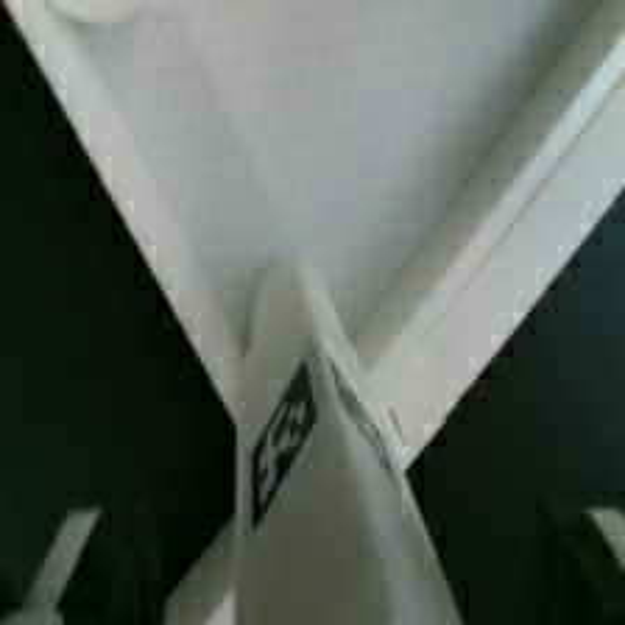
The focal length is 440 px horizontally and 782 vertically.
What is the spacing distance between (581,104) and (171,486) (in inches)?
7.08

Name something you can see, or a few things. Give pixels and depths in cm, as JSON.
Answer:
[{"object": "tabletop", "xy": [308, 168], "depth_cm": 17.4}]

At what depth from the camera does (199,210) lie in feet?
0.561

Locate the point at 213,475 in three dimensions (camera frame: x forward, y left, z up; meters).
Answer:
(0.191, 0.045, -0.041)

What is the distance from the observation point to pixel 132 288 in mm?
173

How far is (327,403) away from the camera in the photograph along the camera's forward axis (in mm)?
92

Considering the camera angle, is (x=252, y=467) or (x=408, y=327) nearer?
(x=252, y=467)

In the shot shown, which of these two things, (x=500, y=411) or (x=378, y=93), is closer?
(x=378, y=93)

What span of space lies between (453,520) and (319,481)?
153mm

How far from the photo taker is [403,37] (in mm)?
171

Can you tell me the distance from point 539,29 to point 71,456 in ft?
0.699

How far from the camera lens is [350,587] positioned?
62 millimetres

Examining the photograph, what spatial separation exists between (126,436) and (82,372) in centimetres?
2.2

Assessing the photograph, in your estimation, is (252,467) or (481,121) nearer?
(252,467)

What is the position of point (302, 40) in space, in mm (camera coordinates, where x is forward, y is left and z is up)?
(166, 5, 57)

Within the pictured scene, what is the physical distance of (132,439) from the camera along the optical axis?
183 millimetres

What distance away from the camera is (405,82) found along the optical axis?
0.571ft

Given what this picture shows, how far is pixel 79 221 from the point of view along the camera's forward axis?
0.166 meters
